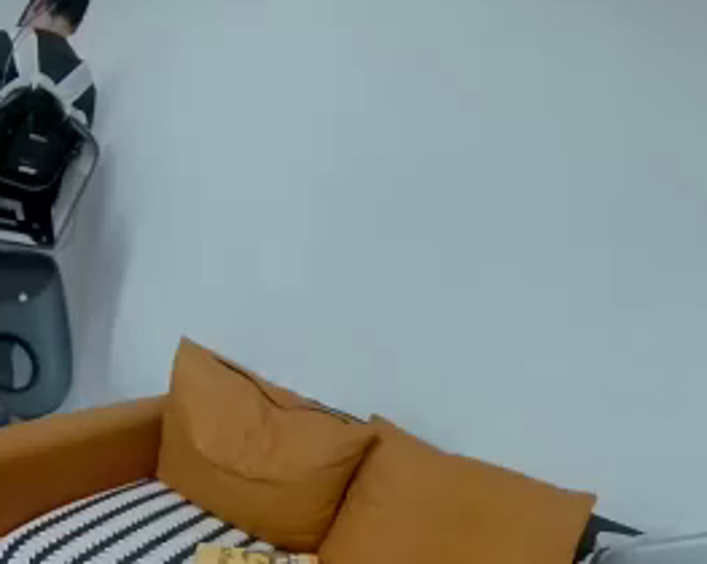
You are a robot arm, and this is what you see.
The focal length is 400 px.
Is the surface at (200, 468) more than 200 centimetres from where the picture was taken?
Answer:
No.
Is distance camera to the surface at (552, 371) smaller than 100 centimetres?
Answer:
Yes.
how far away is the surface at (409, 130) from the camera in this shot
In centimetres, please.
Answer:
104.3 centimetres.
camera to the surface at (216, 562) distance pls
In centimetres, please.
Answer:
65.9 centimetres.
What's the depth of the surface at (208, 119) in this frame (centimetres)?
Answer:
133.2 centimetres.
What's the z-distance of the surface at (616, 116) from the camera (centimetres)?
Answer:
83.8 centimetres.
